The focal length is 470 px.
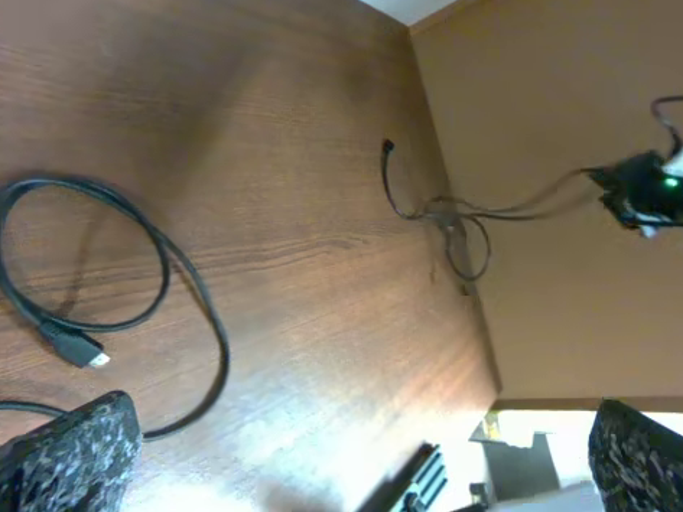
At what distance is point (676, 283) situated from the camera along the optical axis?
2.513 ft

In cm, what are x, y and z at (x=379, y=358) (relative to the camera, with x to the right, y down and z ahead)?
(5.3, 14.3, 65.3)

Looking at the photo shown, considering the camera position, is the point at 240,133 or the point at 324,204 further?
the point at 324,204

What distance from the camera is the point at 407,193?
823 mm

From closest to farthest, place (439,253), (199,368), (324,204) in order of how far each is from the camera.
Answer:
1. (199,368)
2. (324,204)
3. (439,253)

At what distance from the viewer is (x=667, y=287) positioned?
0.77m

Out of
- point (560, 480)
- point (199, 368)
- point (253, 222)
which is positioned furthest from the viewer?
point (560, 480)

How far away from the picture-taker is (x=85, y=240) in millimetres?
377

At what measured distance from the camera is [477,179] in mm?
959

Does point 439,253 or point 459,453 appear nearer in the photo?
point 459,453

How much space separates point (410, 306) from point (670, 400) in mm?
507

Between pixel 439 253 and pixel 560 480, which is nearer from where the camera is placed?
pixel 439 253

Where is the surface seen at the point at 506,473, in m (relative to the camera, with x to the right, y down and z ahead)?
(0.960, 1.272, 2.658)

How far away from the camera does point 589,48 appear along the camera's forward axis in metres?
0.80

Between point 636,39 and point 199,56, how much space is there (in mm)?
715

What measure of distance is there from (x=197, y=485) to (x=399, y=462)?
323 millimetres

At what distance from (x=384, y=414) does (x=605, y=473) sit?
57.5 centimetres

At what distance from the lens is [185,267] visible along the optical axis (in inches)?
17.41

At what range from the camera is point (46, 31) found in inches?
15.26

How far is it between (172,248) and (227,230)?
0.07 meters

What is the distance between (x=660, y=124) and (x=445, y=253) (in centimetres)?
42.6

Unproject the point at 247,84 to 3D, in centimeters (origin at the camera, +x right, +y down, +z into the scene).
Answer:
(-10.9, -20.2, 55.8)

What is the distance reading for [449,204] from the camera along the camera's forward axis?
963mm
